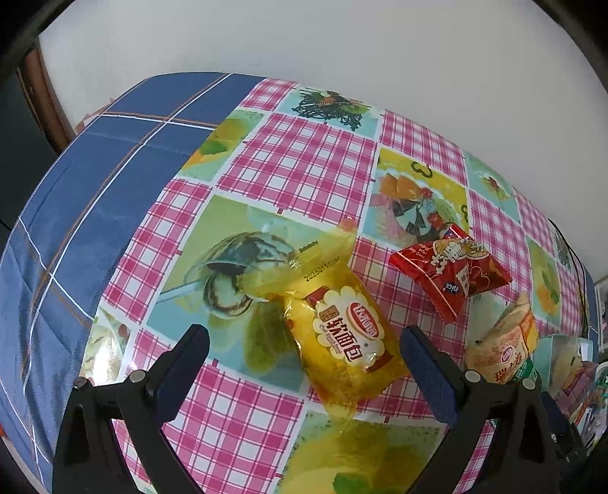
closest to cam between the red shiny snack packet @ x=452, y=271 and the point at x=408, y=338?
point at x=408, y=338
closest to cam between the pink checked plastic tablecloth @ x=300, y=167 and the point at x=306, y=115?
pink checked plastic tablecloth @ x=300, y=167
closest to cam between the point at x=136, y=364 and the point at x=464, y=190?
point at x=136, y=364
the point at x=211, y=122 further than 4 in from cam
Yep
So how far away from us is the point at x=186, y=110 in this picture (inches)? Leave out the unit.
9.1
